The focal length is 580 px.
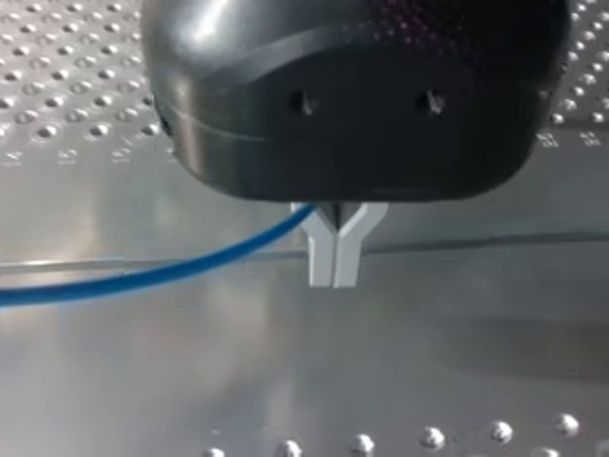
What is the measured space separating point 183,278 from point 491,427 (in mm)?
103

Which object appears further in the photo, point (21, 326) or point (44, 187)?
point (44, 187)

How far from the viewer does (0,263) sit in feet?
0.614

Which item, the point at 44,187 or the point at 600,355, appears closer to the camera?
the point at 600,355

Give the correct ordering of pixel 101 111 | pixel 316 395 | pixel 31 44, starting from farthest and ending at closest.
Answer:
1. pixel 31 44
2. pixel 101 111
3. pixel 316 395

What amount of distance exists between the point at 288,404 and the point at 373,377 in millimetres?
27

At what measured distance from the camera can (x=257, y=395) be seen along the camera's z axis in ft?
0.538

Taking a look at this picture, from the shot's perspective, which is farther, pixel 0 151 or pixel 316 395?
pixel 0 151

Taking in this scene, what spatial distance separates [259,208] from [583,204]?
0.127 metres

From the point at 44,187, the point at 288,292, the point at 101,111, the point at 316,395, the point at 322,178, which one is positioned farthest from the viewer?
the point at 101,111

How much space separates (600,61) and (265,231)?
220 mm

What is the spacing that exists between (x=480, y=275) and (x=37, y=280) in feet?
0.485

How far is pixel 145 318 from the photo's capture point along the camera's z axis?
0.583 ft

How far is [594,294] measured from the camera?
0.657 ft

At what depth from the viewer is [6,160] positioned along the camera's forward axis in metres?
0.220

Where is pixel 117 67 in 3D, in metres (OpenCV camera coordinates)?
(-0.086, -0.074, 0.267)

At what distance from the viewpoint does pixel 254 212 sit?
8.37 inches

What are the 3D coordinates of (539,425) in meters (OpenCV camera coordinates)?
(0.067, 0.056, 0.165)

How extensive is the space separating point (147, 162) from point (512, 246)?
0.141 metres

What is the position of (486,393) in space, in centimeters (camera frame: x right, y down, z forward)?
(5.3, 4.9, 17.1)

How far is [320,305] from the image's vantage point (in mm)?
187

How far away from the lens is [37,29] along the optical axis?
283 mm

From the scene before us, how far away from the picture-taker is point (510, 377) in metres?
0.175
